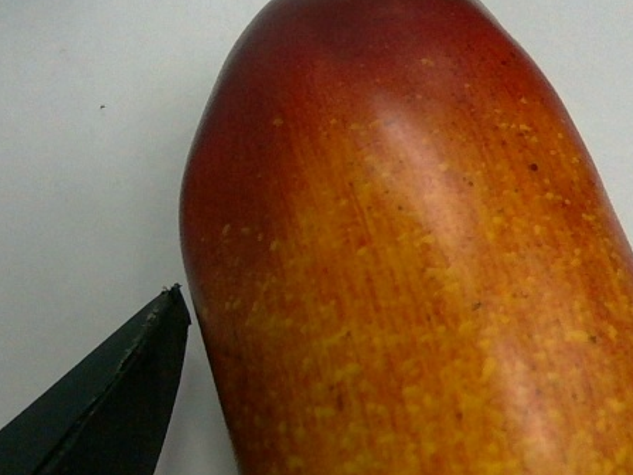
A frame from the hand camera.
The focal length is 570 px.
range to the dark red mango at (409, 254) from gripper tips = 4.1cm
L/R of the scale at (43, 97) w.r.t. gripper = Left
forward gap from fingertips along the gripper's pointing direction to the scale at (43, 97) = 7.0cm
